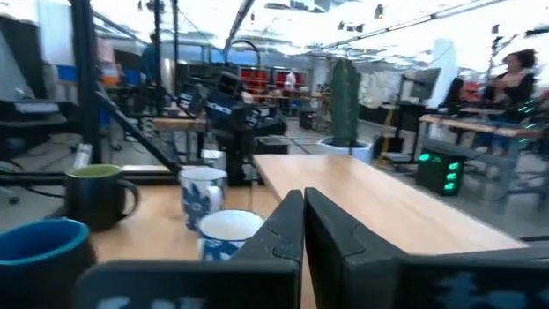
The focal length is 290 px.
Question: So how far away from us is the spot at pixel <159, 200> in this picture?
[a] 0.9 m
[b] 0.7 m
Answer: [b] 0.7 m

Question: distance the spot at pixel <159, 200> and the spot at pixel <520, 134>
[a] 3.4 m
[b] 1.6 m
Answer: [a] 3.4 m

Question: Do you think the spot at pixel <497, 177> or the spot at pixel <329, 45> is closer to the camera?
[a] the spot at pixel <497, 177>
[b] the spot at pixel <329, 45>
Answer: [a] the spot at pixel <497, 177>

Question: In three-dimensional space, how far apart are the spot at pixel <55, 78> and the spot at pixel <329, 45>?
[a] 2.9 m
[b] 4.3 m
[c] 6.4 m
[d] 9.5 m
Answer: [b] 4.3 m

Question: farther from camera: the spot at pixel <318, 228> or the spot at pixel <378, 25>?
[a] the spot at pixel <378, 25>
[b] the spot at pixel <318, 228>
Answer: [a] the spot at pixel <378, 25>

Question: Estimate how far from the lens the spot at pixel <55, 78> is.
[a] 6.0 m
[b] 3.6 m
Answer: [b] 3.6 m

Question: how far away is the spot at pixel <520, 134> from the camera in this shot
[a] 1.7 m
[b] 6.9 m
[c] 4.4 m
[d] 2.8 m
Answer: [d] 2.8 m

